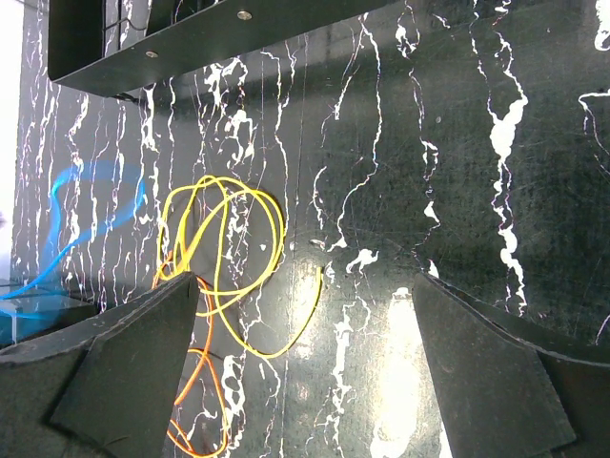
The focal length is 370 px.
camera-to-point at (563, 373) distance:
6 cm
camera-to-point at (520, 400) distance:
7 cm
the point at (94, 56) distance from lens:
37 cm
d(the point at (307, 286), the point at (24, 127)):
60 cm
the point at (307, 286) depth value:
25 cm
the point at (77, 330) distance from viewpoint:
9 cm
